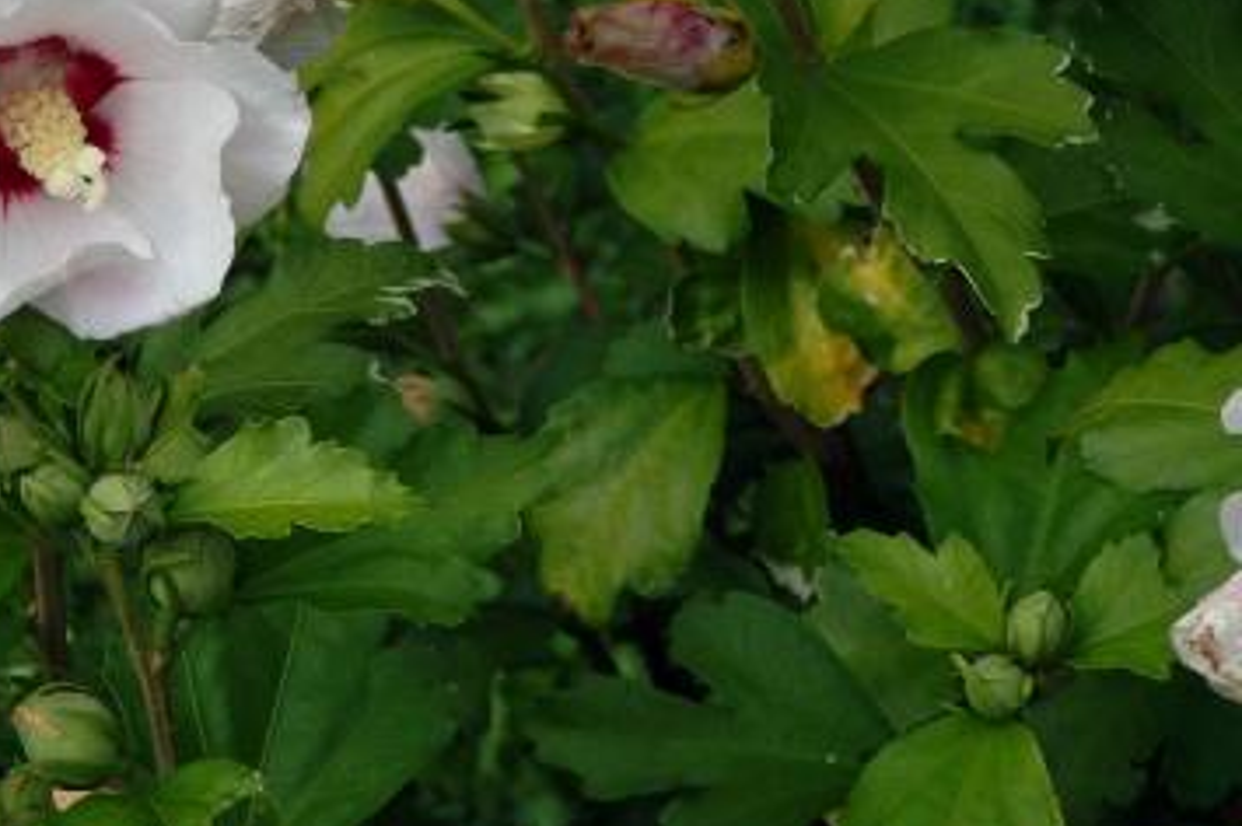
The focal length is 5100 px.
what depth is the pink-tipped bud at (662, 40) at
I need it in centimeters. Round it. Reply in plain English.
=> It's 107 cm away.
